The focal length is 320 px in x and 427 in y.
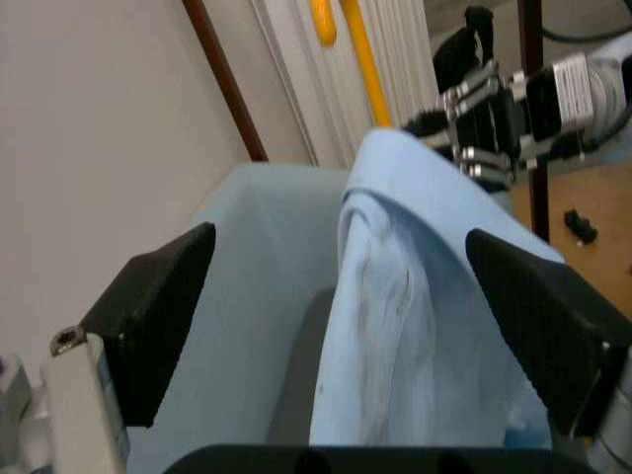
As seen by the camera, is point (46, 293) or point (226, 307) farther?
point (226, 307)

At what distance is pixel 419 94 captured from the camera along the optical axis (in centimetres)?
118.5

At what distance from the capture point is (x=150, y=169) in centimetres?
69.1

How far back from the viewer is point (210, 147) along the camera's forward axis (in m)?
0.85

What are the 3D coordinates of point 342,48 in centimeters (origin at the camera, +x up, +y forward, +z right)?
(53.2, 119.4, 11.0)

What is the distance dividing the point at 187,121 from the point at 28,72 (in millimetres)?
313

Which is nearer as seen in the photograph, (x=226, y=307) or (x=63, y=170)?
(x=63, y=170)

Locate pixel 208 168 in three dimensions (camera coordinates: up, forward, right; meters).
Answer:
(0.138, 0.839, -0.273)

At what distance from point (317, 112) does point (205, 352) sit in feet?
2.99

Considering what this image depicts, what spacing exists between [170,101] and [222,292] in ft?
1.20

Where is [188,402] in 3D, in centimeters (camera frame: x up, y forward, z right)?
(-25.0, 64.8, -25.3)

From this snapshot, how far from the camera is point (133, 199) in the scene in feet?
2.13

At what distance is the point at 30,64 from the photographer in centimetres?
52.7

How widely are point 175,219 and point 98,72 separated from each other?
26.0 cm

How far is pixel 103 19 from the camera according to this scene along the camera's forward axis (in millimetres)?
648

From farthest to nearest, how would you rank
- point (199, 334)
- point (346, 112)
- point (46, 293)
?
1. point (346, 112)
2. point (199, 334)
3. point (46, 293)

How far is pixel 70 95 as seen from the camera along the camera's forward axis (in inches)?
22.54

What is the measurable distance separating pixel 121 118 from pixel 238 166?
0.34 m

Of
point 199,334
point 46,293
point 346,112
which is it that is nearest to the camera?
point 46,293

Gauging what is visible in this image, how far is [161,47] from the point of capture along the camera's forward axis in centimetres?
75.9

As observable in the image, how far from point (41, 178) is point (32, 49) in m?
0.17

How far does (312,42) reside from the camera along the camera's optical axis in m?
1.21
